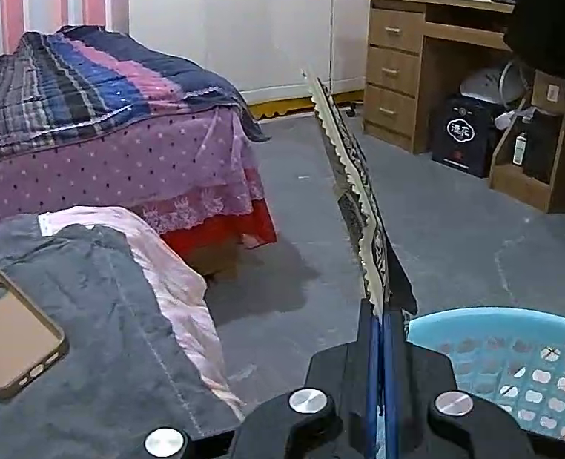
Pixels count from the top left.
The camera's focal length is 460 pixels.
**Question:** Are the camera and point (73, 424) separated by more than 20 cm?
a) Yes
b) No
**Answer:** a) Yes

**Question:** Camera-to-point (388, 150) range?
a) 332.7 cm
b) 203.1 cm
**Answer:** b) 203.1 cm

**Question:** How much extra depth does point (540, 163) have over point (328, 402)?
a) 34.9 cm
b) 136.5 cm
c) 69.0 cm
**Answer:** b) 136.5 cm

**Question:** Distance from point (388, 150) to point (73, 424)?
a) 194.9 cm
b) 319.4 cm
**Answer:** a) 194.9 cm

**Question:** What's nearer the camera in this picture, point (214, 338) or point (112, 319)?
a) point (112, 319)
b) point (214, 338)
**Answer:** a) point (112, 319)

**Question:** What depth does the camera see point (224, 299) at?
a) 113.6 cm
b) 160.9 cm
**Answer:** a) 113.6 cm

